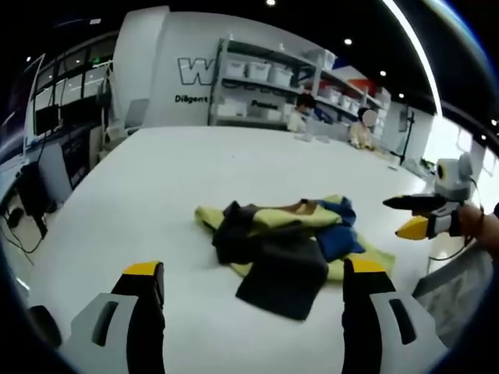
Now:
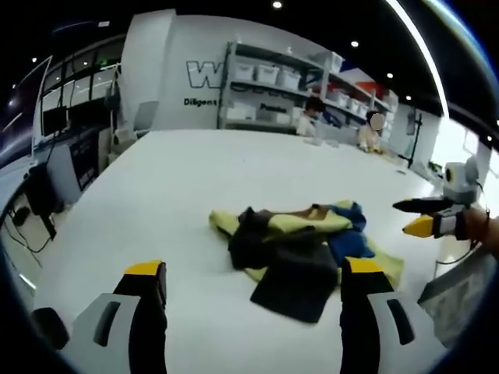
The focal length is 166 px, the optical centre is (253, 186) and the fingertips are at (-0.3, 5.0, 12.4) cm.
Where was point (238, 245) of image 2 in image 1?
[223, 239]
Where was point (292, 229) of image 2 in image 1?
[279, 223]
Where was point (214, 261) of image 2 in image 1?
[199, 257]
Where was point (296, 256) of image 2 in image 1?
[282, 251]
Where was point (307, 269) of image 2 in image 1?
[294, 265]
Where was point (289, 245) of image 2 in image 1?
[275, 239]
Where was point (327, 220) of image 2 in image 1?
[315, 214]
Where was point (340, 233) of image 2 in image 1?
[328, 228]
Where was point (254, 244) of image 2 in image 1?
[239, 238]
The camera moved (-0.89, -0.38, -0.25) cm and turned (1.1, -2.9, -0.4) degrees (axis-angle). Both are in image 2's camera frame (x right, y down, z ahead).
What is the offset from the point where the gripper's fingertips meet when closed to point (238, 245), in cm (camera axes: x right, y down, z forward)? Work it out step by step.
Match in image 1: (223, 239)
Lens distortion: small
With the camera's turn undone = (223, 239) rotated by (-1.1, 2.9, 0.4) degrees = (231, 242)
Parallax in x = 231 - 238 = -7 px, too small to triangulate
Depth ≈ 19.6 cm
Right of the camera ≈ -1.8 cm
Down from the camera ≈ 7.2 cm
Offset = (right, down, depth) - fingertips = (-1.8, 7.2, 19.6) - (-0.3, 5.0, 12.4) = (-1.5, 2.2, 7.2) cm
Between the fingers? no
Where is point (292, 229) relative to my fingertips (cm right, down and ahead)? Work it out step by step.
Match in image 1: (279, 223)
Lens distortion: small
With the camera's turn undone = (279, 223) rotated by (-1.1, 2.9, 0.4) degrees = (288, 227)
Parallax in x = 288 - 292 = -4 px, too small to triangulate
Depth ≈ 21.2 cm
Right of the camera ≈ 5.3 cm
Down from the camera ≈ 5.7 cm
Offset = (right, down, depth) - fingertips = (5.3, 5.7, 21.2) - (-0.3, 5.0, 12.4) = (5.6, 0.7, 8.8) cm
Between the fingers? no
